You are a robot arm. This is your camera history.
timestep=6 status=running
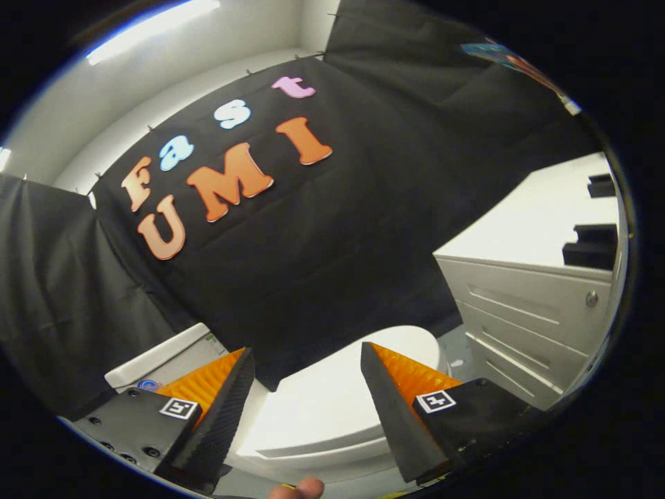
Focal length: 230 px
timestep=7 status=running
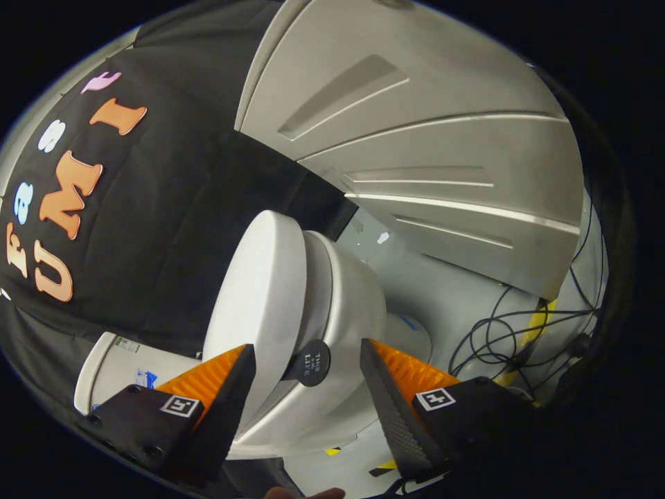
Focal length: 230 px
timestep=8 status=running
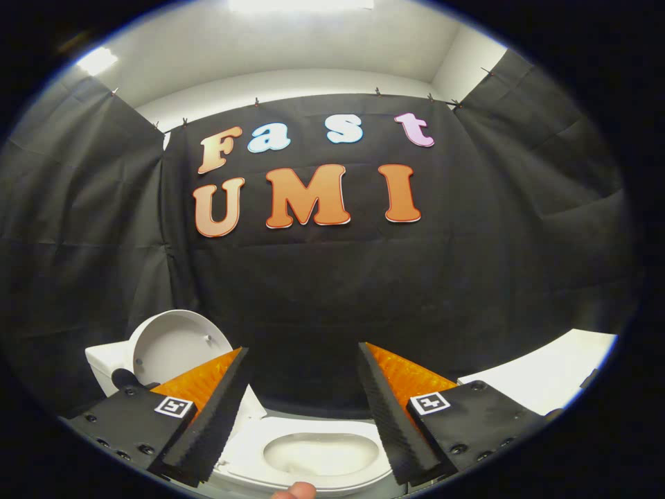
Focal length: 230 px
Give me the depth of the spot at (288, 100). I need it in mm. 1106 mm
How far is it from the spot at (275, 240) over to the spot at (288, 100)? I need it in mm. 1032 mm
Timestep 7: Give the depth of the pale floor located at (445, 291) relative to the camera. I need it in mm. 562 mm
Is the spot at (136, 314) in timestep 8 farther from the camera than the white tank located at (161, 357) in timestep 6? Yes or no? Yes
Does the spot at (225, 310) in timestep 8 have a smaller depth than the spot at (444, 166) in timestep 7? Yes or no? No
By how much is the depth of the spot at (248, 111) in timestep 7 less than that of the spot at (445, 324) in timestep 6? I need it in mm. 912 mm
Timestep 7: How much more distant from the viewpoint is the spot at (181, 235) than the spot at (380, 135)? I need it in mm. 667 mm
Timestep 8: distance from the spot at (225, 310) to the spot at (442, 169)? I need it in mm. 1400 mm
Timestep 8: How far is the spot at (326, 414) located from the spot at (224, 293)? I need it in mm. 993 mm
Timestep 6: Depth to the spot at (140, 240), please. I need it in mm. 990 mm
